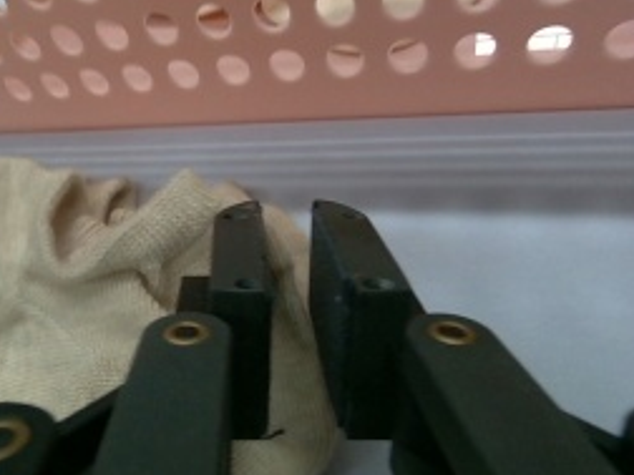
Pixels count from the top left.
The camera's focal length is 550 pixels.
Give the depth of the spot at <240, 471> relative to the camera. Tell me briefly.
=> The spot at <240, 471> sits 86 mm from the camera.
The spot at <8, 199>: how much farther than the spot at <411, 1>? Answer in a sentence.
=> The front-to-back separation from the spot at <411, 1> back to the spot at <8, 199> is 26 mm.
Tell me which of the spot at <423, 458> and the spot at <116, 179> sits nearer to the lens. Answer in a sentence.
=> When the spot at <423, 458> and the spot at <116, 179> are compared by distance to the camera, the closer is the spot at <423, 458>.
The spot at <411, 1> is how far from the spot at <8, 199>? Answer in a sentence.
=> From the spot at <8, 199> to the spot at <411, 1> it is 118 mm.
